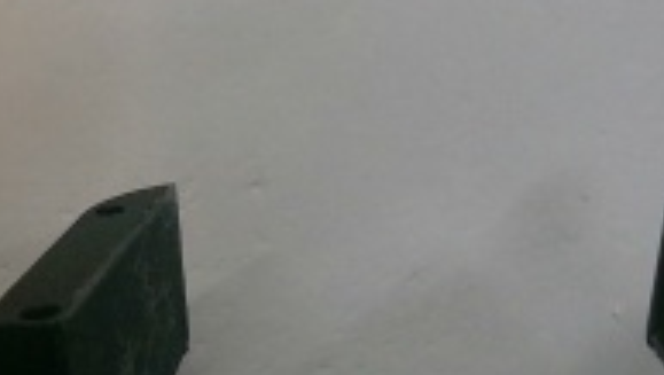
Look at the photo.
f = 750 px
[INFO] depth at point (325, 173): 5 inches
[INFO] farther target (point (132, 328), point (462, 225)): Point (462, 225)
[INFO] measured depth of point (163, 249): 4 inches
